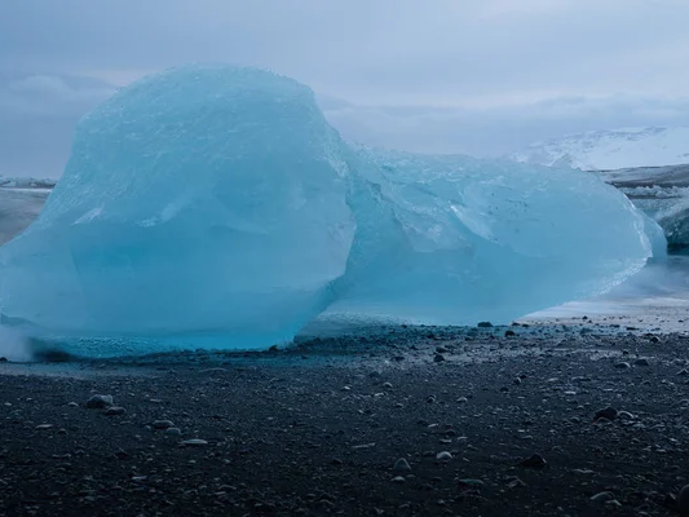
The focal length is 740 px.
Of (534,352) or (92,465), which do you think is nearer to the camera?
(92,465)

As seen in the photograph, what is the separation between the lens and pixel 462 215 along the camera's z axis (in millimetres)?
8143

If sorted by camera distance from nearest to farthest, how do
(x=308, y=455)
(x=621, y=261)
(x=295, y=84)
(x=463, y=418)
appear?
(x=308, y=455) → (x=463, y=418) → (x=295, y=84) → (x=621, y=261)

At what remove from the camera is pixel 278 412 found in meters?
3.67

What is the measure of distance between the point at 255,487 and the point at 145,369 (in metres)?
2.66

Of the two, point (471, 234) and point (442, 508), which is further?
point (471, 234)

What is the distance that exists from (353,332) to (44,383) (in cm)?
338

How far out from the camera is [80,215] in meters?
6.29

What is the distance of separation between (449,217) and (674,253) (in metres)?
12.5

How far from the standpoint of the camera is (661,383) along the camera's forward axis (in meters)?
4.39

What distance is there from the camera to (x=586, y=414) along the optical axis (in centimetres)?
362

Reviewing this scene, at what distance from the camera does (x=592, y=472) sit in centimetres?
276

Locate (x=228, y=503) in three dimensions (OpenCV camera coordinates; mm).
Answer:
(-380, 799, 2417)

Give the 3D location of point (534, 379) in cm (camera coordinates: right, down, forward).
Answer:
(115, 73, 451)

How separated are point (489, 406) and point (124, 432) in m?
1.81

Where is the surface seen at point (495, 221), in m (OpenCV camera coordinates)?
(1.74, -0.42, 8.53)

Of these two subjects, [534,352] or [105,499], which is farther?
[534,352]

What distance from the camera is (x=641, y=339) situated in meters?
6.34

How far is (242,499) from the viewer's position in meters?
2.45

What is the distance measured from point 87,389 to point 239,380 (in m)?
0.89

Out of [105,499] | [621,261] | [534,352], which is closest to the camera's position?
[105,499]

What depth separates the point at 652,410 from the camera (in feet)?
12.1

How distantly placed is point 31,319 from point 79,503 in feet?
13.5
